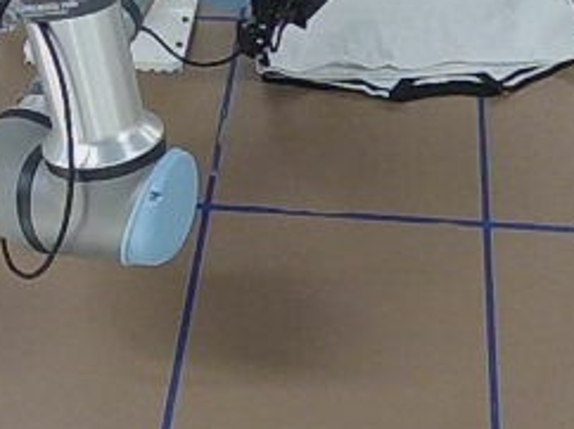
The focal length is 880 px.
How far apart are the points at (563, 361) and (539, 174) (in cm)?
31.0
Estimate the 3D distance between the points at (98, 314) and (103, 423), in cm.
15.5
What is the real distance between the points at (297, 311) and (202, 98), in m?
0.418
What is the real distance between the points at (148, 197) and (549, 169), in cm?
70.5
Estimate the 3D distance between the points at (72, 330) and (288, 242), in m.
0.311
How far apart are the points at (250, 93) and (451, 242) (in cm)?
41.0
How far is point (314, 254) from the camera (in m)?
1.212
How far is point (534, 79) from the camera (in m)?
1.401
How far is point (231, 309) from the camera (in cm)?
116.1
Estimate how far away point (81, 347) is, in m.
1.125
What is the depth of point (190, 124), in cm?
134.6
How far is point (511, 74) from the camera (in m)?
1.404
